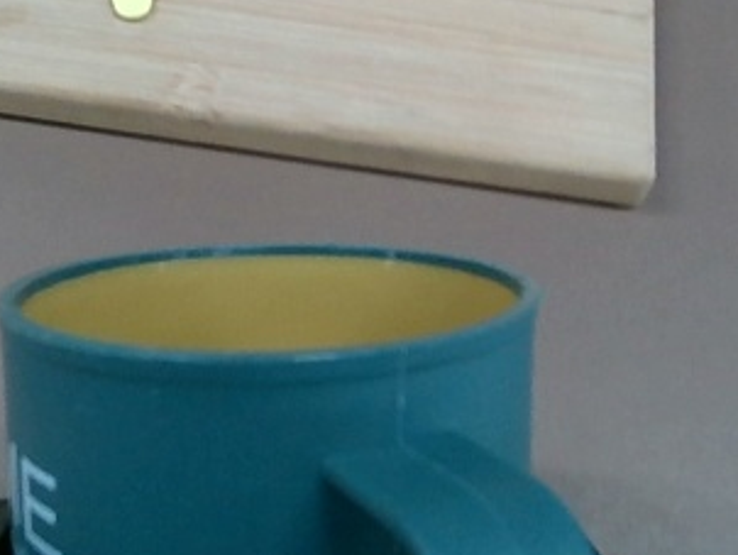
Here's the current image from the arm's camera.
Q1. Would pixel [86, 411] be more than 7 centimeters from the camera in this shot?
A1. Yep

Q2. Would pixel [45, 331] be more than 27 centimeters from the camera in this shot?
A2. Nope

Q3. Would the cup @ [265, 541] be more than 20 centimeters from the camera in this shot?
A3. Nope

